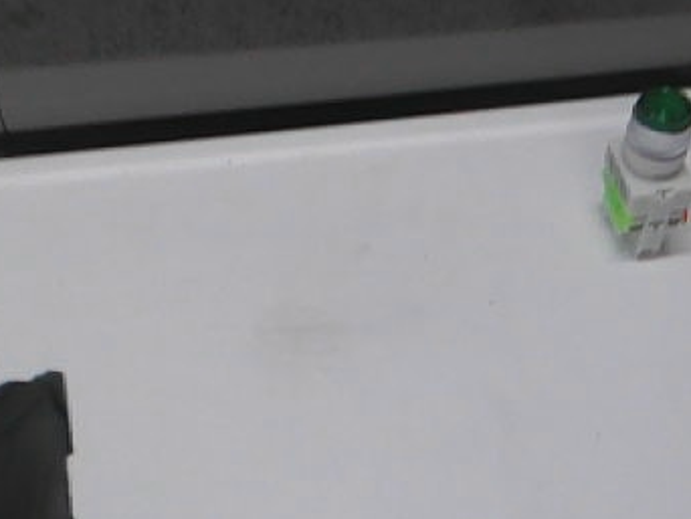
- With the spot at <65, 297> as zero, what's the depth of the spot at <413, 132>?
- About 6.8 cm.
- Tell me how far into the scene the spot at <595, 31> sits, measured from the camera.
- About 49.1 cm.
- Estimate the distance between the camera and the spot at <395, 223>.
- About 47.2 cm.
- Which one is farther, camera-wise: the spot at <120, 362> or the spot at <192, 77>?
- The spot at <192, 77>.
